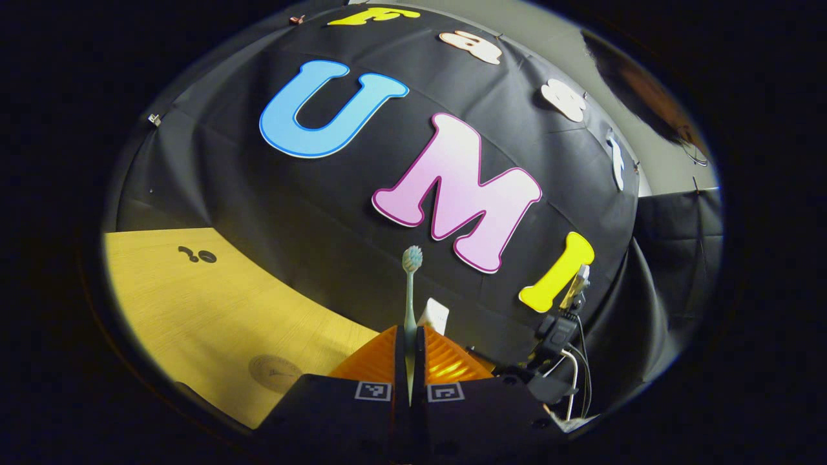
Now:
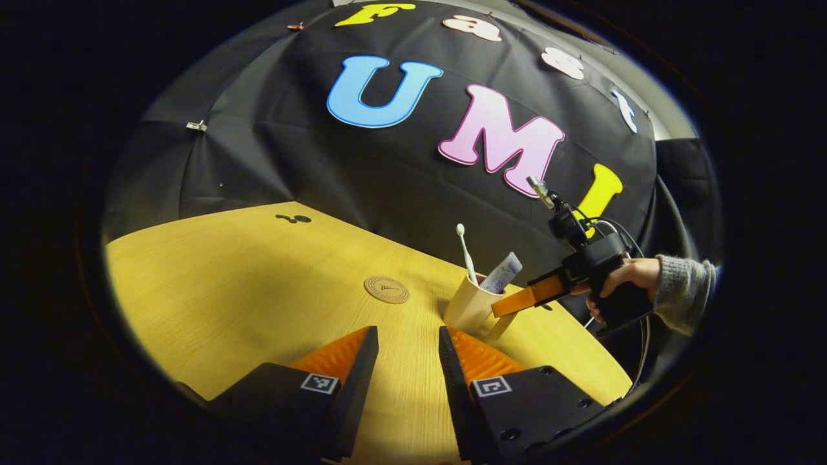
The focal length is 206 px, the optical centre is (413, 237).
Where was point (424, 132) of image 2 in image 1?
[360, 173]
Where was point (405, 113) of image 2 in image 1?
[341, 143]
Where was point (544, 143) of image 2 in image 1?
[515, 204]
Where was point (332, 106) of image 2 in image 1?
[263, 121]
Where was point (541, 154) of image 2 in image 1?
[508, 220]
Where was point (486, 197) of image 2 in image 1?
[425, 270]
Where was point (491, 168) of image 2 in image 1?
[438, 234]
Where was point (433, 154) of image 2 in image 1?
[365, 207]
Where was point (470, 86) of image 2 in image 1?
[438, 116]
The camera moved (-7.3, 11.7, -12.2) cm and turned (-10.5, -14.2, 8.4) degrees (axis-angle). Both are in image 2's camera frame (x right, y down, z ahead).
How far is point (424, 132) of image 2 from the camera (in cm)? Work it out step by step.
Same point in image 1: (360, 173)
Lens distortion: too large to triangulate
Depth ≈ 50.9 cm
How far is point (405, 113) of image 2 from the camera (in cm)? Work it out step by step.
Same point in image 1: (341, 143)
Lens distortion: too large to triangulate
Depth ≈ 48.3 cm
